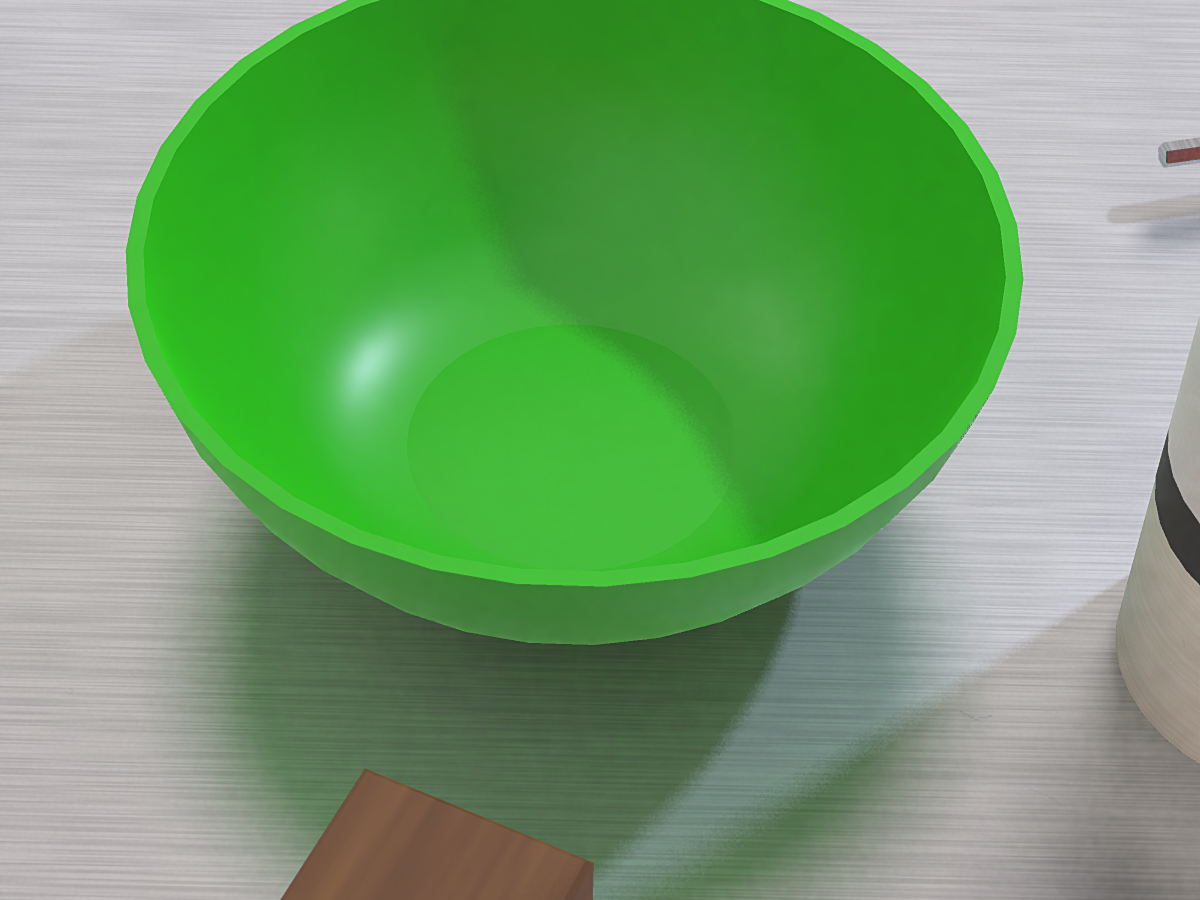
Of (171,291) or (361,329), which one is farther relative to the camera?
(361,329)

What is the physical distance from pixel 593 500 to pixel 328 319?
6.3 centimetres

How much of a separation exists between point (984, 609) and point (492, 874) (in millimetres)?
131

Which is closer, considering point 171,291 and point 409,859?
point 409,859

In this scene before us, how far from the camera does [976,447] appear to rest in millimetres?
498

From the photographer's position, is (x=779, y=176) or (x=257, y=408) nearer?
(x=257, y=408)

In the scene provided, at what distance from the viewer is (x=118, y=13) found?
0.579m

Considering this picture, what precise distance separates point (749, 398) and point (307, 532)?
11.6 centimetres

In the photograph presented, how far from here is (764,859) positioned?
436 millimetres

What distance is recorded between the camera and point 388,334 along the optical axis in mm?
505

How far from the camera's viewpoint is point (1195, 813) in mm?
444

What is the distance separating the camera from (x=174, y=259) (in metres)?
0.463

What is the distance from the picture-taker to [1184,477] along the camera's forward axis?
420mm

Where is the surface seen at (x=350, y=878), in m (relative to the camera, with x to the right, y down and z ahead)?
(-0.036, 0.062, 0.378)

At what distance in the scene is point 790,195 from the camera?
50.5cm

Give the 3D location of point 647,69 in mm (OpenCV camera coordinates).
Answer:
(9, -74, 510)

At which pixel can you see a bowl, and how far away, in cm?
(574, 302), 51.5 cm

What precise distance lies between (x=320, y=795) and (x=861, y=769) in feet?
0.303
